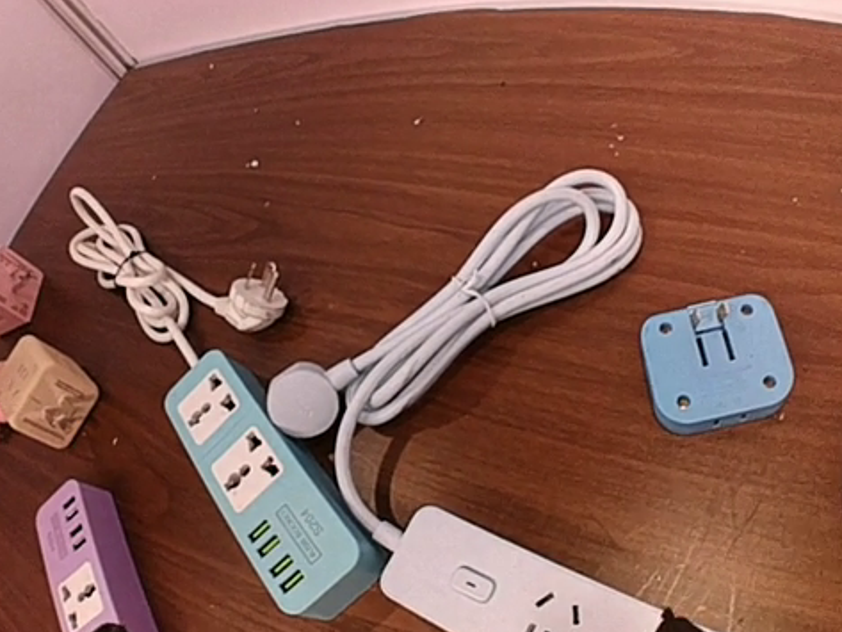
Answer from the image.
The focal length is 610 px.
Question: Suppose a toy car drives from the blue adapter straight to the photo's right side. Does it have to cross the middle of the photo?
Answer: No.

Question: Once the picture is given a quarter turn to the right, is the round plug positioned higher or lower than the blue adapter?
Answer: Higher.

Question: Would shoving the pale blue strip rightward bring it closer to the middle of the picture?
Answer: Yes.

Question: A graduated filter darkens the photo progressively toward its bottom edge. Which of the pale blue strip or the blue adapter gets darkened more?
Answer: The pale blue strip.

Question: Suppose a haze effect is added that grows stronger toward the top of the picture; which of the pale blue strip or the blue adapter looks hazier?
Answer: The blue adapter.

